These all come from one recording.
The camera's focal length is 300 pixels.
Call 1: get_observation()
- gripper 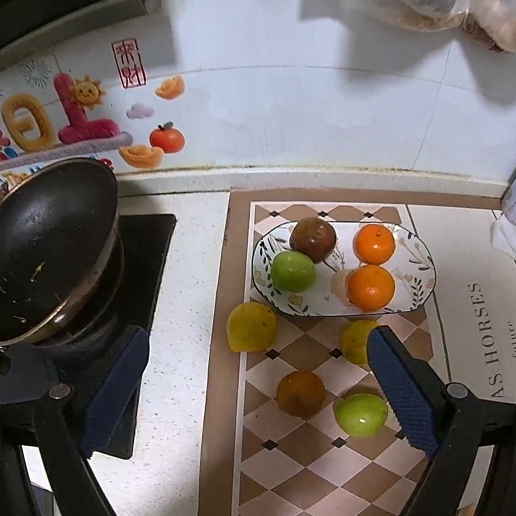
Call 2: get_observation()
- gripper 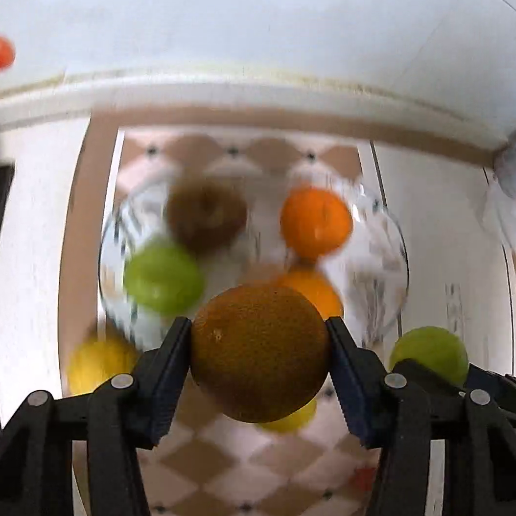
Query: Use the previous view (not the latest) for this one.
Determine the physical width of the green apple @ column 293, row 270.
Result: Probably around 5.9 centimeters.
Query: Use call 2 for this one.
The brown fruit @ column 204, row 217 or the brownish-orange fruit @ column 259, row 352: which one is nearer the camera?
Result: The brownish-orange fruit, it seems.
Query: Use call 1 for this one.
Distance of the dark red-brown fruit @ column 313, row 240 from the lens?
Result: Depth: 40.1 centimeters.
